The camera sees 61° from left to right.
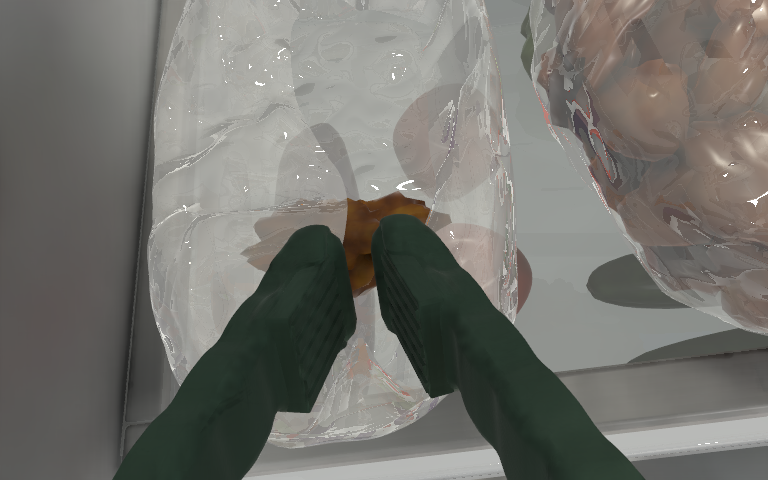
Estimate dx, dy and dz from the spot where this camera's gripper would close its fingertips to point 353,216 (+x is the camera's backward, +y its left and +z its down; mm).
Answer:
(-43, 5, -17)

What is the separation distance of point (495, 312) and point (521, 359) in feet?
0.05

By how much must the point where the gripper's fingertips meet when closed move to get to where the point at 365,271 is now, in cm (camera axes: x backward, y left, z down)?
(-3.9, 0.1, 0.2)

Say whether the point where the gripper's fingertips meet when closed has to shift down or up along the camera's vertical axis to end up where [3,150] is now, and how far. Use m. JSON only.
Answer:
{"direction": "up", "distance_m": 0.033}

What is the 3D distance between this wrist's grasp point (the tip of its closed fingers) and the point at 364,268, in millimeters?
40

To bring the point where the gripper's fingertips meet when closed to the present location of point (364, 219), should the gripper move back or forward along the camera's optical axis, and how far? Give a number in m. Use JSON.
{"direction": "forward", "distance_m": 0.043}

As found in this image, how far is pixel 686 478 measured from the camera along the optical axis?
0.33 m

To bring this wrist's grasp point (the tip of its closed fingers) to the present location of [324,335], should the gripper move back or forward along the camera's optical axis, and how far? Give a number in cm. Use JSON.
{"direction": "back", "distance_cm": 2.0}

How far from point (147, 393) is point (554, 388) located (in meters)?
0.16

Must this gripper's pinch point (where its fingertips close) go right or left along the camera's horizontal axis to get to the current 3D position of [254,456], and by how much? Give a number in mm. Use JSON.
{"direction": "left", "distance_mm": 20}

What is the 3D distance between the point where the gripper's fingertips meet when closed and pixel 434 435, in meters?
0.07

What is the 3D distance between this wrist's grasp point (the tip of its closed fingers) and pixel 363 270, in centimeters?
4.0

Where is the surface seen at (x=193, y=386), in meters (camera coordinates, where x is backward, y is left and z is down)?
(-0.122, 0.036, 0.027)

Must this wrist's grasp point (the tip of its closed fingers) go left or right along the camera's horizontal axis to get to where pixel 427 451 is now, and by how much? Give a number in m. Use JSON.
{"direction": "right", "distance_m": 0.019}

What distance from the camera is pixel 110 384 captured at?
218 mm

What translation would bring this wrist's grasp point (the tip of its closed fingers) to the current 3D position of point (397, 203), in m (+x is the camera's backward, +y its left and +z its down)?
(-0.048, -0.010, -0.022)

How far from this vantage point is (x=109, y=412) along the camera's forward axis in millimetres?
215

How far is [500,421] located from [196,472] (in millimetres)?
52

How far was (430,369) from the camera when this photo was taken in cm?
14.1

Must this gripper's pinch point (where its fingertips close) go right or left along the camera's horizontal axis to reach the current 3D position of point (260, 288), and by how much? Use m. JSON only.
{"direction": "left", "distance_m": 0.024}
